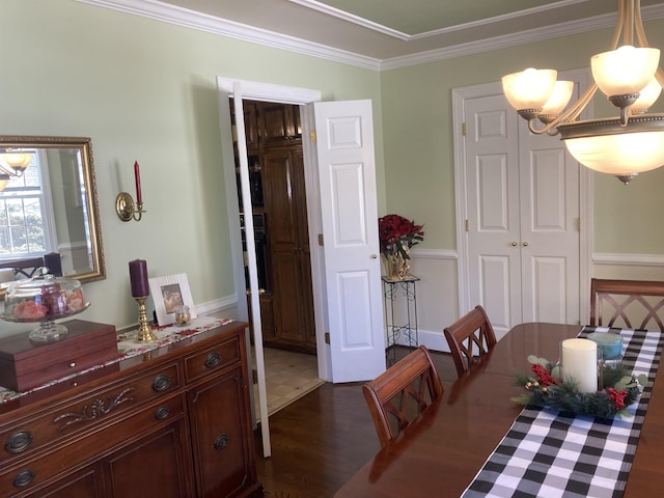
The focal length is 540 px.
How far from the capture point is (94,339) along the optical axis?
1968 millimetres

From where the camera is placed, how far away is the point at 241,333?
2.49 meters

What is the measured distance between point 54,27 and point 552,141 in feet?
10.3

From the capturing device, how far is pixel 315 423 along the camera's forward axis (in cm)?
334

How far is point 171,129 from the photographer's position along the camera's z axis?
2.80 m

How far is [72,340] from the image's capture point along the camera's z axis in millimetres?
1886

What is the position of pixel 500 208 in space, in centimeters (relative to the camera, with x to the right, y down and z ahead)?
(128, -31, 410)

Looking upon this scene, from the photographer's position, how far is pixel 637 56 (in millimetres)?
1293

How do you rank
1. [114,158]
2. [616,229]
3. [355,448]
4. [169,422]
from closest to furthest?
[169,422] < [114,158] < [355,448] < [616,229]

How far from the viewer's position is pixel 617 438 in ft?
4.73

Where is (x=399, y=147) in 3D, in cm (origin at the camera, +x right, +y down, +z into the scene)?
(57, -84, 450)

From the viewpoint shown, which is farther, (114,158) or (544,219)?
(544,219)

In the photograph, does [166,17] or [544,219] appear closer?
[166,17]

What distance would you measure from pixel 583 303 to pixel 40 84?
11.7 feet

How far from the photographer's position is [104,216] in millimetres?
2484

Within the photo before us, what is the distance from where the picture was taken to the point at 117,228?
254 cm

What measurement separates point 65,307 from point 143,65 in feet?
4.34

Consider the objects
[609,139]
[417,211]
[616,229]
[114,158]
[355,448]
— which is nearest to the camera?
[609,139]

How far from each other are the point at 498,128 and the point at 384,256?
4.36ft

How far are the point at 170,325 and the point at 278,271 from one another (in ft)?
7.18

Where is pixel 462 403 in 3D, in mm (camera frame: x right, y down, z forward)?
(414, 490, 1722)

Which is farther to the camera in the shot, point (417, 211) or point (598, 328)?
point (417, 211)

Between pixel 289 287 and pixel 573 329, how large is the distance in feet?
8.75
